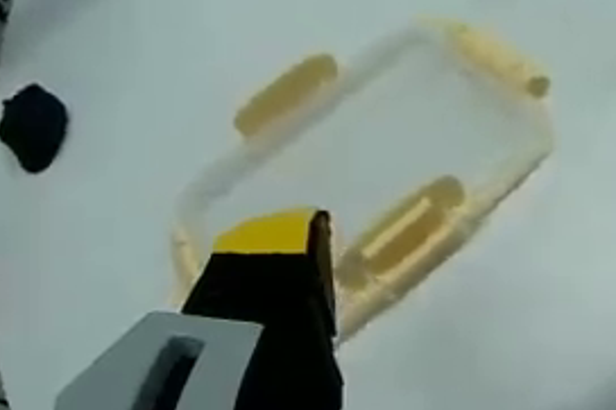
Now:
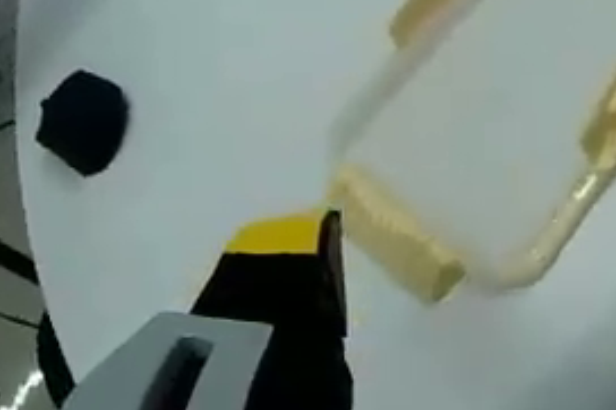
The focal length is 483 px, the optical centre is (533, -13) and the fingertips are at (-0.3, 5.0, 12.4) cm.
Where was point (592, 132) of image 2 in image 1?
[343, 270]
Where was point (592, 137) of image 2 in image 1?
[344, 274]
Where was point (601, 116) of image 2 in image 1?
[352, 259]
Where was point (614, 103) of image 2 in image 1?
[370, 250]
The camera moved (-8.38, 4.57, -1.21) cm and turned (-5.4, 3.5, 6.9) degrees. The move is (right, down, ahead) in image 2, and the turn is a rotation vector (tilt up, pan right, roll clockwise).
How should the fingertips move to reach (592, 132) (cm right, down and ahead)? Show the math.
Match in image 1: (343, 270)
Lens distortion: too large to triangulate
Depth by eye ≈ 16.0 cm
Right of the camera ≈ 2.0 cm
Down from the camera ≈ 5.0 cm
Offset = (right, down, depth) - fingertips = (2.0, 5.0, 16.0) - (-0.3, 5.0, 12.4) = (2.3, 0.0, 3.6) cm
Between the fingers? no
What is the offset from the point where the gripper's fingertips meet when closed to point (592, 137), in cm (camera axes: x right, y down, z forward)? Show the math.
Match in image 1: (344, 274)
Lens distortion: too large to triangulate
Depth by eye ≈ 16.0 cm
Right of the camera = (x - centre x) * depth / focal length = (592 - 533) * 16.0 / 483 = 2.0 cm
Down from the camera = (y - centre y) * depth / focal length = (137 - (-13)) * 16.0 / 483 = 5.0 cm
Offset = (right, down, depth) - fingertips = (2.0, 5.0, 16.0) - (-0.3, 5.0, 12.4) = (2.3, 0.0, 3.6) cm
Between the fingers? no
